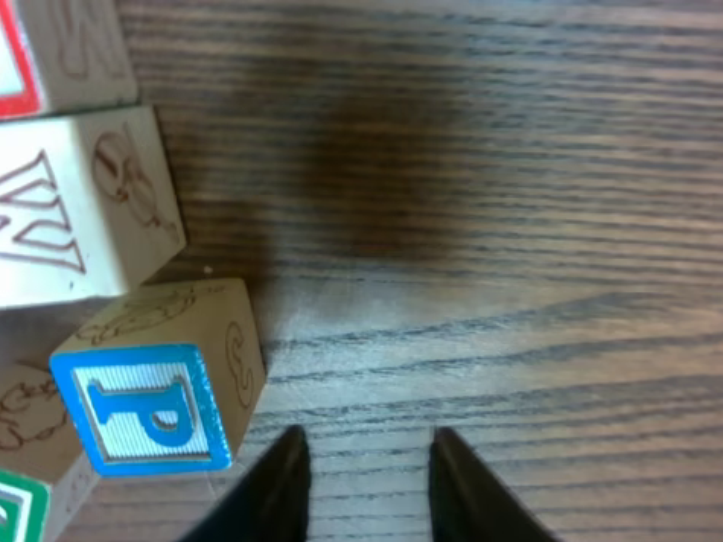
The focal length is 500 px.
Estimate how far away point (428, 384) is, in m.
0.125
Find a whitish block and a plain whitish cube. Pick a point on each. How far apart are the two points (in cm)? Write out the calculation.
Whitish block: pixel (160, 373), depth ≈ 9.1 cm
Plain whitish cube: pixel (47, 189), depth ≈ 7.9 cm
Gap in the image plane ≈ 3.5 cm
Depth gap = 9.1 - 7.9 = 1.2 cm
Straight-line distance = sqrt(gap in the image plane^2 + depth gap^2) = sqrt(3.5^2 + 1.2^2) = 3.7 cm
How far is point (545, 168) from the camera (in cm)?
10.4
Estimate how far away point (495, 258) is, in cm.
11.2
